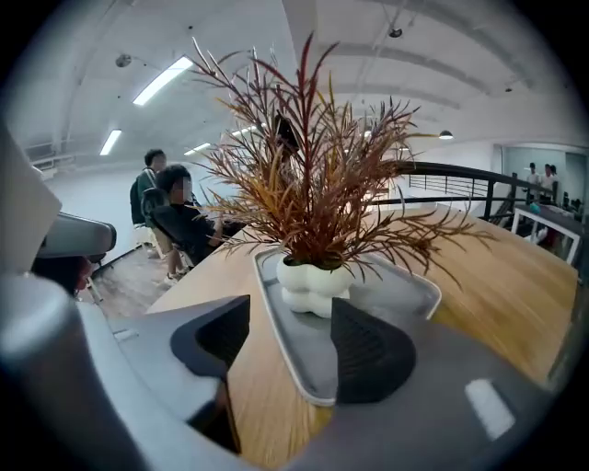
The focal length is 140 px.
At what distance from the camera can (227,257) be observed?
40.0 cm

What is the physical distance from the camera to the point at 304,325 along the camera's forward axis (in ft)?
0.528

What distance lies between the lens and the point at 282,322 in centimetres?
17.0

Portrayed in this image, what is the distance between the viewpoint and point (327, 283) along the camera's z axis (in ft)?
0.479
